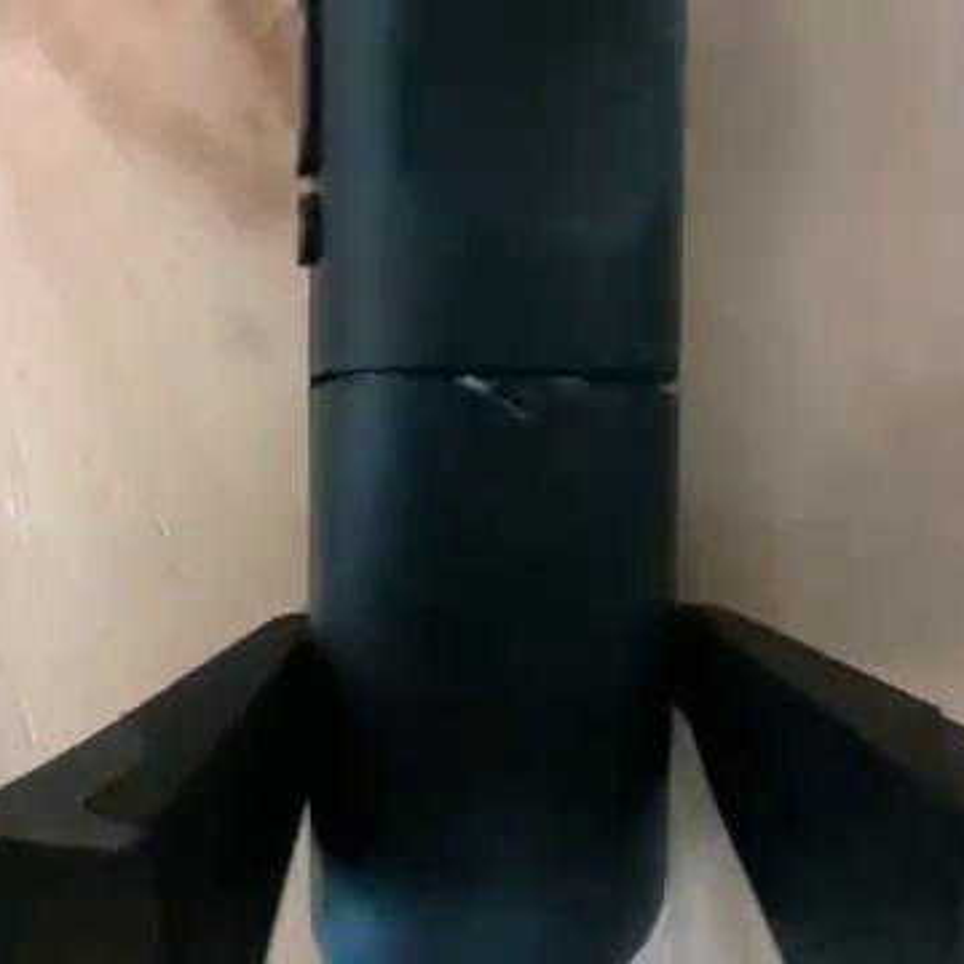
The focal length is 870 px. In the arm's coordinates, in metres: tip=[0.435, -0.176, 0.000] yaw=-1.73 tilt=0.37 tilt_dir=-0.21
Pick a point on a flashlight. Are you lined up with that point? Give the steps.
Flashlight: pixel (494, 617)
Going straight down, the gripper lands at: (505, 639)
Error right in the image: about -0.003 m
Error up in the image: about 0.006 m
Image right, in the arm's axes = (cos(yaw), sin(yaw)) = (cos(-1.73), sin(-1.73)) = (-0.159, -0.987)
Image up, in the arm's axes = (-sin(yaw), cos(yaw)) = (0.987, -0.159)
Move = error right * image right + error up * image up = -0.003 * (-0.159, -0.987) + 0.006 * (0.987, -0.159) = (0.006, 0.002) m
New position = tip + move = (0.435, -0.176) + (0.006, 0.002) = (0.441, -0.174) m
Length of the move = sqrt(0.006^2 + 0.002^2) = 0.006 m
Lined up (within 0.02 m)? 0.006 < 0.02, so yes
